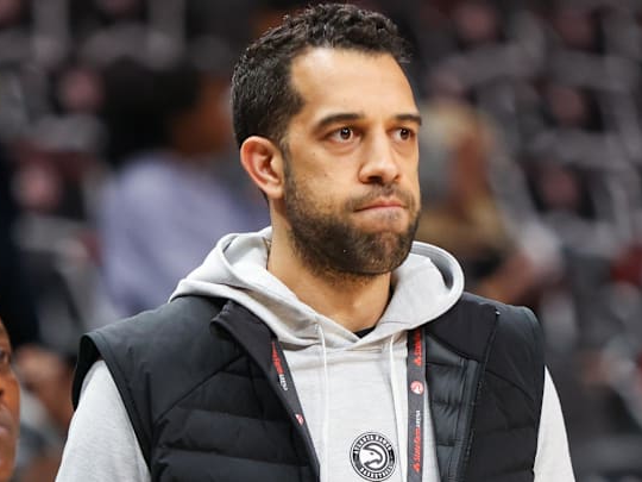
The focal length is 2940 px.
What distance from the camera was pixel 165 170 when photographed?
9498 mm

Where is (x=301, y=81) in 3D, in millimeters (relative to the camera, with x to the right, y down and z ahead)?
(-32, -261, 4817)

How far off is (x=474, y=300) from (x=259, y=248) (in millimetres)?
392

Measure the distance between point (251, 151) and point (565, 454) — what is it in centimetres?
74

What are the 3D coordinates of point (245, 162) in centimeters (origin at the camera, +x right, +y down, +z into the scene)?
(-13, -13, 494)

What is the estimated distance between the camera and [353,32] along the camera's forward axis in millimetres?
4902

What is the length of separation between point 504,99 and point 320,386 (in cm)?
1028

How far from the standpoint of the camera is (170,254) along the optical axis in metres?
9.44

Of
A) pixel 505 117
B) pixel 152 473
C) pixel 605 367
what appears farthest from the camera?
pixel 505 117

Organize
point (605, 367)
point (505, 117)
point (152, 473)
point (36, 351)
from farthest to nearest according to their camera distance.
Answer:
point (505, 117) > point (605, 367) > point (36, 351) > point (152, 473)

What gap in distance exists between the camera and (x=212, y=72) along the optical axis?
35.6ft

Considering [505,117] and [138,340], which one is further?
[505,117]

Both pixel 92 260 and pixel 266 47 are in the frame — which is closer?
pixel 266 47

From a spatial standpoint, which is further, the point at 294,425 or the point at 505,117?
the point at 505,117

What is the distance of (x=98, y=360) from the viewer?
4649 millimetres

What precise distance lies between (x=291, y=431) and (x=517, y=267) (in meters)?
7.62

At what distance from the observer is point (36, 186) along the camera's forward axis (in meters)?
11.2

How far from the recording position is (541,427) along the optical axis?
16.2 ft

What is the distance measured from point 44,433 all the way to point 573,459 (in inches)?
100.0

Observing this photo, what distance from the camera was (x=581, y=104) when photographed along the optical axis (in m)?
15.5

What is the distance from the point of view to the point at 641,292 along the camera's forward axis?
44.8 feet

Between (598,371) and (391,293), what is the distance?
6693mm

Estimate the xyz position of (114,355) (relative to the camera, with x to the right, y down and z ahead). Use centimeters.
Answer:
(-32, 18, 457)
